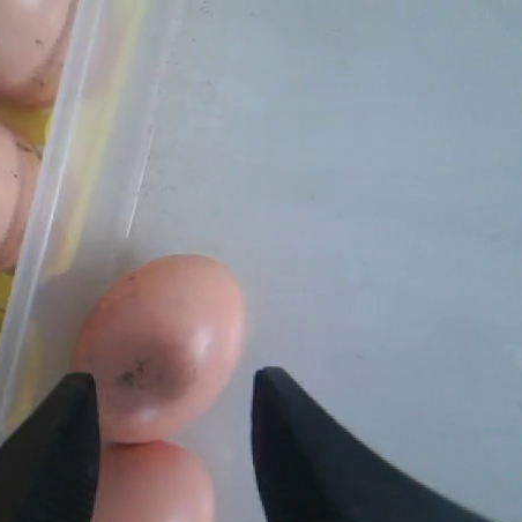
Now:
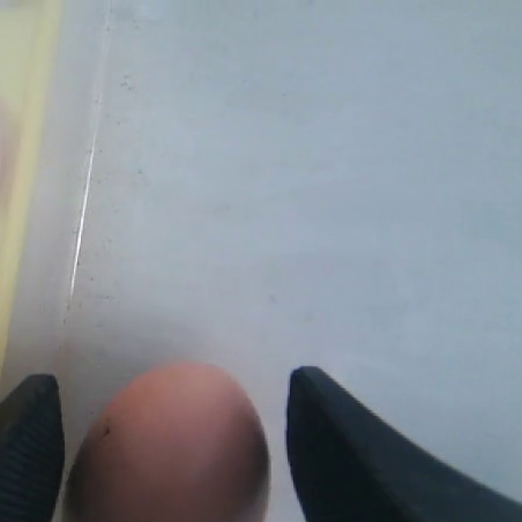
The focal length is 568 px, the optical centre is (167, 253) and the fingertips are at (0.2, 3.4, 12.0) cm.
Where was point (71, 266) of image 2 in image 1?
[142, 159]
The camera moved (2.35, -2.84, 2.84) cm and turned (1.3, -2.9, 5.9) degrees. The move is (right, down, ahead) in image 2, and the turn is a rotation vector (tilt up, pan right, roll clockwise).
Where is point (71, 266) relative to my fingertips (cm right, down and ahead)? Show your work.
In image 1: (142, 159)
Lens distortion: small
Corrected for the turn = (142, 159) rotated by (-1.3, 2.9, -5.9) degrees = (162, 174)
Shift in y = 174 - 266 = -92 px
Pixels from centre = 174 - 253 = -79 px
Depth = (focal length · move down - pixels from centre · move ahead) / shift = (568 · (-2.84) - (-79) · 2.84) / (-92) = (-1613.12 - (-224.36)) / (-92) = -1388.76 / (-92) = 15.1 cm
Right of the camera = (x - centre x) · depth / focal length = (71 - 167) · 15.1 / 568 = -2.6 cm
Down from the camera = (y - centre y) · depth / focal length = (266 - 253) · 15.1 / 568 = 0.3 cm
From the fingertips = (right, down, depth) - fingertips = (-2.6, 0.3, 15.1) - (0.2, 3.4, 12.0) = (-2.8, -3.1, 3.1) cm
Between the fingers? no
